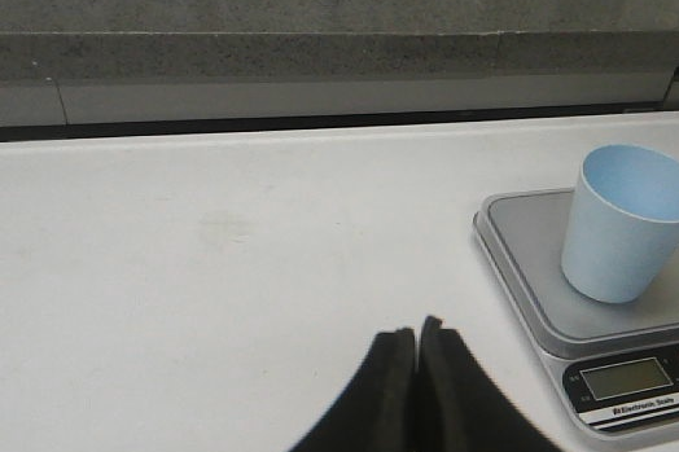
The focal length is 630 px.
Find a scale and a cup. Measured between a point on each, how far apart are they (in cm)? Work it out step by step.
Scale: at (664, 363), depth ≈ 40.2 cm
Cup: at (638, 201), depth ≈ 42.1 cm
Gap across the image ≈ 10.3 cm
Depth gap = 42.1 − 40.2 = 1.9 cm
Straight-line distance = √(gap across the image² + depth gap²) = √(10.3² + 1.9²) = 10.5 cm
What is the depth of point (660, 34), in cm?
62.4
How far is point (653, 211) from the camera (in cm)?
41.4
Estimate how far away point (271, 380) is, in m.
0.387
